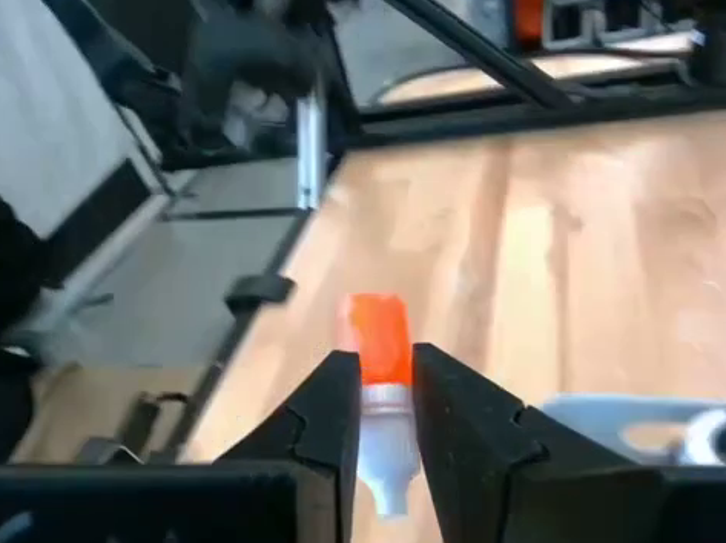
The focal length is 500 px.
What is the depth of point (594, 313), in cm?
31.3
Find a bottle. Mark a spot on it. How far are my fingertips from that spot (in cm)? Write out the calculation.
Where the fingertips would meet: at (386, 361), depth ≈ 10.9 cm
Bottle: at (376, 312), depth ≈ 11.8 cm
Forward = object depth - fingertip depth = 11.8 - 10.9 = 0.9 cm
Right of the fingertips ≈ -0.1 cm
Down from the fingertips ≈ -1.0 cm
Straight-line distance = √(forward² + right² + down²) = √(0.9² + (-0.1)² + (-1.0)²) = 1.3 cm
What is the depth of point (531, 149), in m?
0.469
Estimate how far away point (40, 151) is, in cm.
196.2
